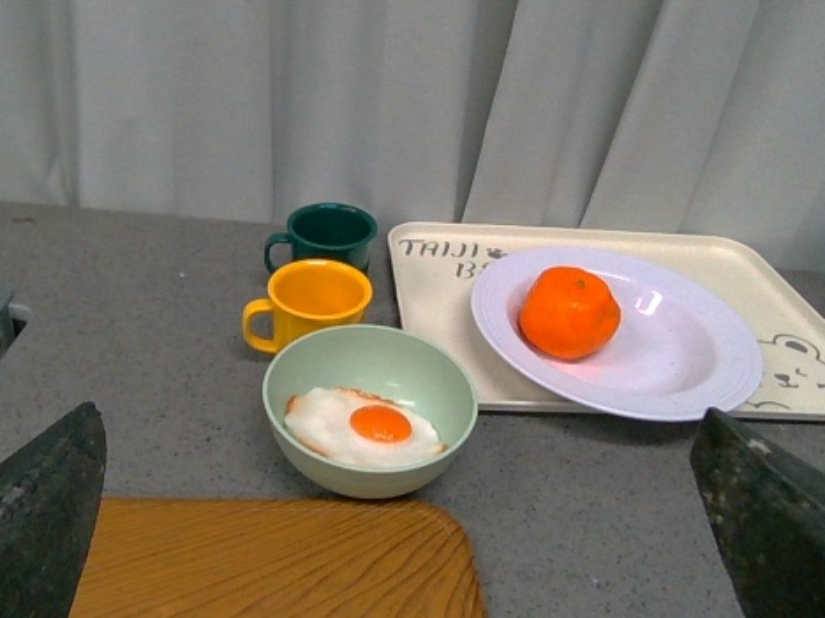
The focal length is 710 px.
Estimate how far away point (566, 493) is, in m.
0.45
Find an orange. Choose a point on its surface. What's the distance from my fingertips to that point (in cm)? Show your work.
Where the fingertips would meet: at (399, 428), depth: about 10.2 cm
Orange: at (570, 312), depth: about 53.0 cm
Forward = object depth - fingertip depth = 53.0 - 10.2 = 42.8 cm
Right of the fingertips: about 17.2 cm
Down from the fingertips: about -1.0 cm
Total distance = sqrt(forward^2 + right^2 + down^2) = sqrt(42.8^2 + 17.2^2 + (-1.0)^2) = 46.1 cm
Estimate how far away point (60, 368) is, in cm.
52.9
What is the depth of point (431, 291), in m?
0.64
